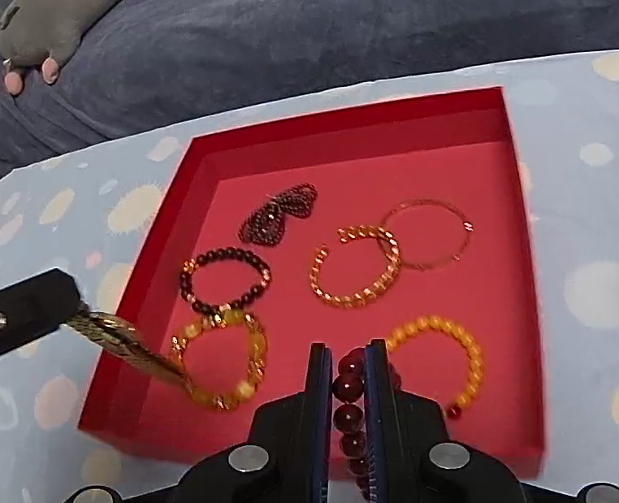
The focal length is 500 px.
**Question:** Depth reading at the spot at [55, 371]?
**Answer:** 35.5 cm

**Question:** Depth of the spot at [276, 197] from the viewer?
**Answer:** 36.5 cm

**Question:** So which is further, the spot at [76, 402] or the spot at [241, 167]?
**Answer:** The spot at [241, 167]

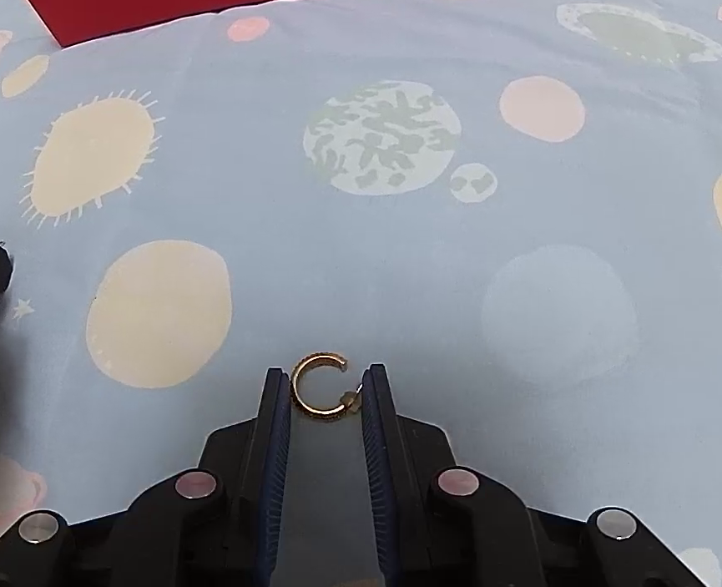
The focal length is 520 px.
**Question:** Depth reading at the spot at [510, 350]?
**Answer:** 12.9 cm

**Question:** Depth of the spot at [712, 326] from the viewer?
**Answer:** 12.1 cm

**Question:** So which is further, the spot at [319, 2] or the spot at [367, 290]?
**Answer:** The spot at [319, 2]

